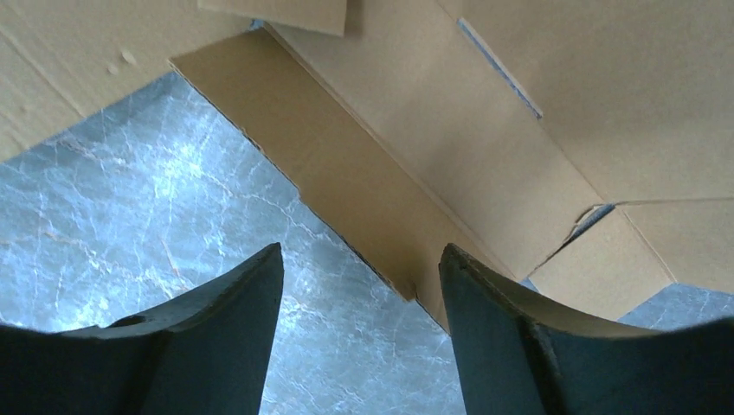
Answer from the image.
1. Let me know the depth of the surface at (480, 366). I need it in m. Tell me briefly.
It's 0.098 metres away.
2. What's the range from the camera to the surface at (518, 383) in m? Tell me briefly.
Depth: 0.074 metres.
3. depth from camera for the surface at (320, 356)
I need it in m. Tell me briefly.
The surface at (320, 356) sits about 0.203 metres away.
